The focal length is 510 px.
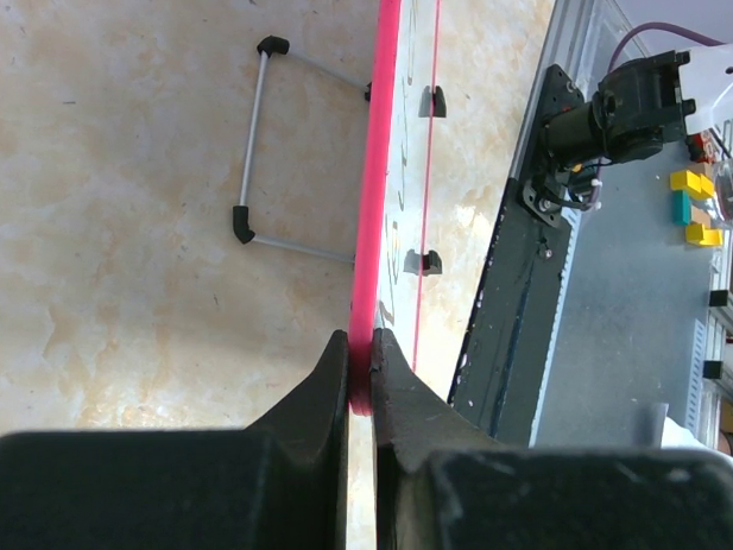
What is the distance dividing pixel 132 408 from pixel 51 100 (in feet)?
0.602

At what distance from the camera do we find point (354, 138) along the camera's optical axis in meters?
0.422

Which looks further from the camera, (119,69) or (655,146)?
(655,146)

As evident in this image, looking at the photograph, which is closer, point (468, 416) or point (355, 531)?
point (355, 531)

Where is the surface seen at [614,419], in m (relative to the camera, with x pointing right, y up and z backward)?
(0.303, -0.177, -0.625)

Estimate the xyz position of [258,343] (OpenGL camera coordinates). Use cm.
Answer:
(-7.5, -4.7, -35.3)

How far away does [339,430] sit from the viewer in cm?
7.8

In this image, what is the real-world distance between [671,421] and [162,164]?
71.1 cm

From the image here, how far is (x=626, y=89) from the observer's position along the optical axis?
48.1cm

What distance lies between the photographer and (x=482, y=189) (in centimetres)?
52.1

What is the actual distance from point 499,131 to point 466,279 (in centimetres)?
17.4

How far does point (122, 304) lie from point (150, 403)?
0.061 metres

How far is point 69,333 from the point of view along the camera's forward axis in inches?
11.17

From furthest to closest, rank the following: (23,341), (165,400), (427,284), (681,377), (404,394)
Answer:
(681,377) > (427,284) > (165,400) > (23,341) > (404,394)

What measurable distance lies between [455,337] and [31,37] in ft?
1.256

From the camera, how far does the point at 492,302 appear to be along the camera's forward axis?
50.9 centimetres

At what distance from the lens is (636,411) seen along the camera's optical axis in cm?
66.0

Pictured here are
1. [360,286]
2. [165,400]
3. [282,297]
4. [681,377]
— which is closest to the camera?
[360,286]

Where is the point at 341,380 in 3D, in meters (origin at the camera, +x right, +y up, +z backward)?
(-0.005, -0.021, -0.102)

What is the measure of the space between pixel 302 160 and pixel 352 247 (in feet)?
0.253

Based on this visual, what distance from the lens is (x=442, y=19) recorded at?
0.508 m

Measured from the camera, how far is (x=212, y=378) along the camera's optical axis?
1.084ft

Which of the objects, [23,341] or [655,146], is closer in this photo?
[23,341]
